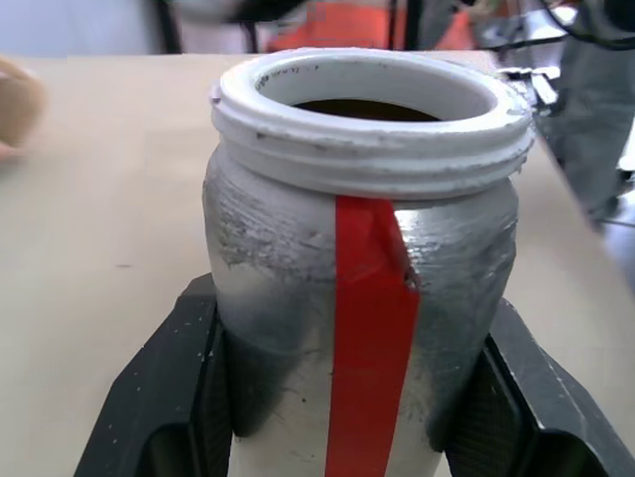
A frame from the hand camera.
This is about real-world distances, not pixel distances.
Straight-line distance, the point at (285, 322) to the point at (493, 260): 3 cm.
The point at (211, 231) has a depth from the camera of 6 cm.
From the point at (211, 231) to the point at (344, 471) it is 4 cm.
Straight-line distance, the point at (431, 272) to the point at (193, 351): 3 cm.
